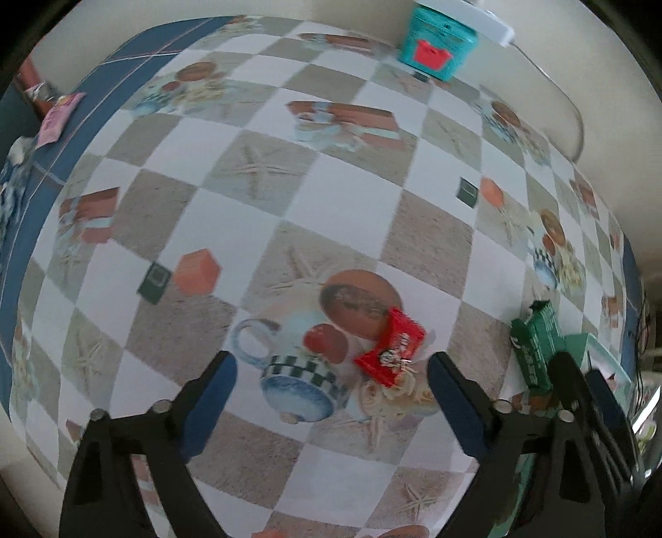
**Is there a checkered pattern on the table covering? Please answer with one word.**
Yes

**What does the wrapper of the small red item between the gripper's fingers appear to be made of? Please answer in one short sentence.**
It appears to be made of thin, shiny plastic.

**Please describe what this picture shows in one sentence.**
A robotic gripper is positioned above a table with a patterned covering, on which a small red wrapped item, a green wrapper and several small coloured blocks can be seen.

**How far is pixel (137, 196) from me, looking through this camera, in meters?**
0.143 metres

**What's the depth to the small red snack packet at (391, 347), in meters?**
0.133 metres

